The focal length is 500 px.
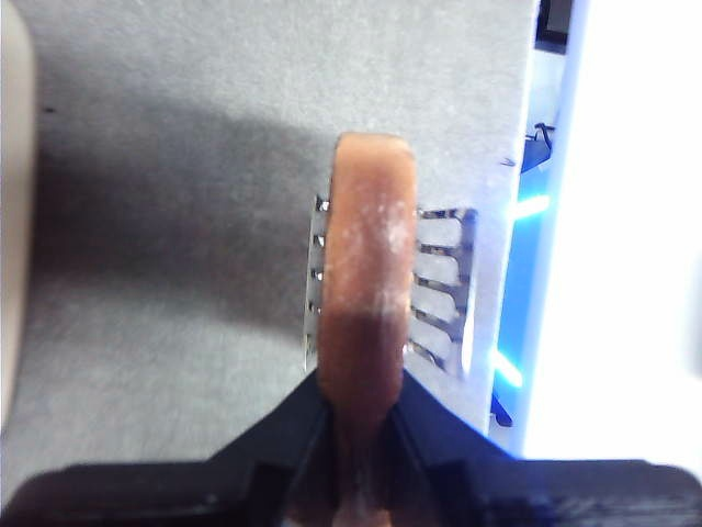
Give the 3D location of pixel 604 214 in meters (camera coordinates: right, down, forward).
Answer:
(0.143, -0.029, 0.292)

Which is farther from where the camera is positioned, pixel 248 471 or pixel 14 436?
pixel 14 436

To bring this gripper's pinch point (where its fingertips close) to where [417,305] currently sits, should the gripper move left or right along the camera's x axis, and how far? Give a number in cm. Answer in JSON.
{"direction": "right", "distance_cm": 3.2}

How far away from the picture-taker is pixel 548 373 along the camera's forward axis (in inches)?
11.67

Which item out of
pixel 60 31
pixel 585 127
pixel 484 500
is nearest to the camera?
pixel 484 500

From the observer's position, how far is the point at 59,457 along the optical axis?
10.80 inches

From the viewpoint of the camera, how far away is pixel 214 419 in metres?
0.280

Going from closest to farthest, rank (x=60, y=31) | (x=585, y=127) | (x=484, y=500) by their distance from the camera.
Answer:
(x=484, y=500)
(x=60, y=31)
(x=585, y=127)

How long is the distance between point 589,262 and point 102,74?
0.946ft

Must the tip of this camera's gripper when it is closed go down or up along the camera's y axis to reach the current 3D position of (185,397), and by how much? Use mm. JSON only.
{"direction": "down", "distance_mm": 45}

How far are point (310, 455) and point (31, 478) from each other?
27.2 cm

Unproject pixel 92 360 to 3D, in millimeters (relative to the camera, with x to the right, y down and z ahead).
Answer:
(-145, 52, 272)

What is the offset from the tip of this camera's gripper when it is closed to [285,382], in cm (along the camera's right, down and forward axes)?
(-4.3, 3.7, 15.9)

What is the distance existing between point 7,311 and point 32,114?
96mm

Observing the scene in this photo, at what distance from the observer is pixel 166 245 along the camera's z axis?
27.1cm

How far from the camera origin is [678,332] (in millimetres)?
300

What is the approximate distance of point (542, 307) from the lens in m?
0.300

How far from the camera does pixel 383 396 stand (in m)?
0.095

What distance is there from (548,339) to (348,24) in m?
0.213

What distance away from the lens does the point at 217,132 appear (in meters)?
0.269

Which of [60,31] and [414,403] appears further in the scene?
[60,31]

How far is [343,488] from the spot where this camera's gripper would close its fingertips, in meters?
0.027

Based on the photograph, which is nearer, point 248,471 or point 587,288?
point 248,471

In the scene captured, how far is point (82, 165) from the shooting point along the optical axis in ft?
0.867

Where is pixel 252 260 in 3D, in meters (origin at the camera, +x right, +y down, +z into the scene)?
(-0.059, -0.002, 0.276)

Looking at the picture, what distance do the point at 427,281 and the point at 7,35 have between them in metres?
0.234

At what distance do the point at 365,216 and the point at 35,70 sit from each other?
0.803ft
